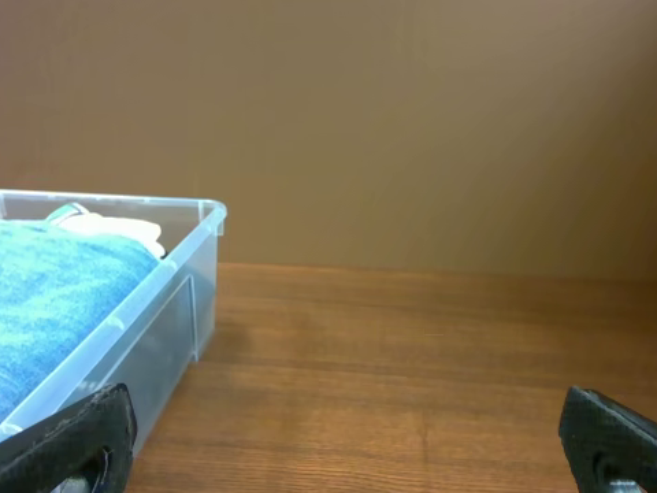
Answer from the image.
is point (446, 448) further away than 20 centimetres from cam
(yes/no) yes
I'd like the distance from the camera to point (225, 34). Reply in plain English. Roughly 53.1 centimetres from the viewpoint.
How far off is point (159, 464) from whoever took this picture? Reply in plain English. Somewhere near 32.8 centimetres.
At what distance from the camera does point (7, 125) appear? Reply in plain English. Looks like 59.4 centimetres.
quick q: point (622, 384) farther from cam than point (496, 441)? (yes/no) yes
I'm wondering how far point (446, 448) is from point (7, 125). Reply in plain English. Best guess: 64.5 centimetres.
